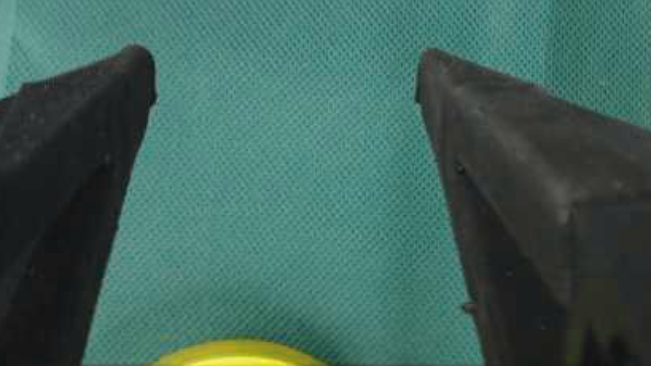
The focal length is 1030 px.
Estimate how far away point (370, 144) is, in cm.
24.1
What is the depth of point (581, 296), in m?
0.096
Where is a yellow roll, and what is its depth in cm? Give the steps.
Position in the image: (236, 355)
Edges: (163, 355), (311, 355)
Size in the image = 311 - 163 = 148 px
Physical size ≈ 3.3 cm
Distance = focal length × physical size / size in the image = 1030 × 3.3 / 148 = 23.0 cm
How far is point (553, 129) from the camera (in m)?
0.111
